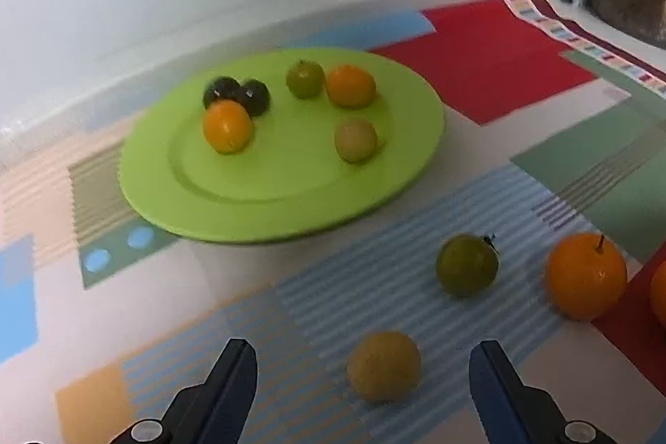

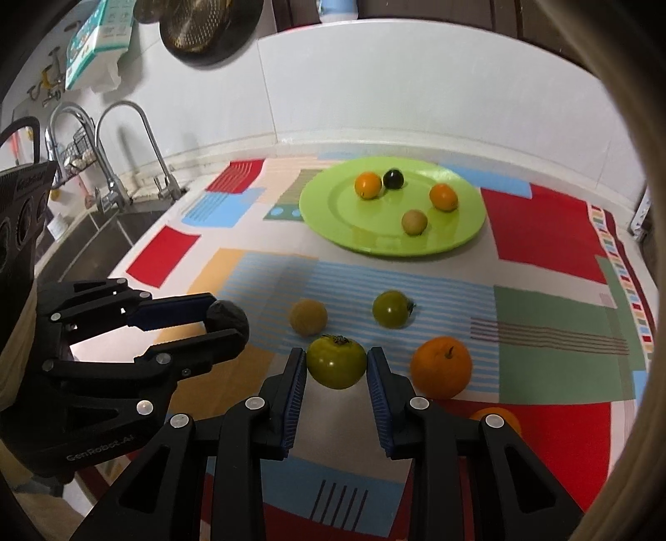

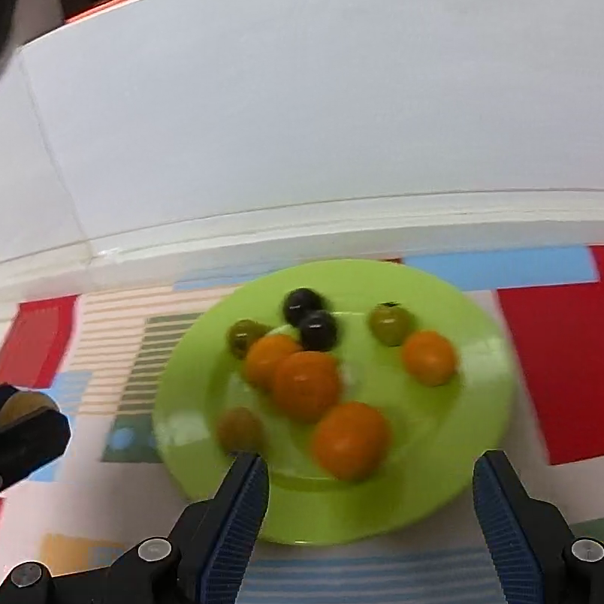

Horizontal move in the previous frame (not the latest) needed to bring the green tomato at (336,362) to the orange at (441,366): right.
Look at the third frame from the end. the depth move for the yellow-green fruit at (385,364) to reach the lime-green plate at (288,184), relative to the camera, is farther
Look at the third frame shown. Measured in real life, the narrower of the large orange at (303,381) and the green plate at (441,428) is the large orange.
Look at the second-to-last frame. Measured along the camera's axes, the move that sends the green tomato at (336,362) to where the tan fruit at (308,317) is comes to 20 mm left, 11 mm up and 72 mm forward.
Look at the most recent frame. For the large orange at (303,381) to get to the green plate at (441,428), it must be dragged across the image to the right.
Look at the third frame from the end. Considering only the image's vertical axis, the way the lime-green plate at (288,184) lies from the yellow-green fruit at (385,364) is up.
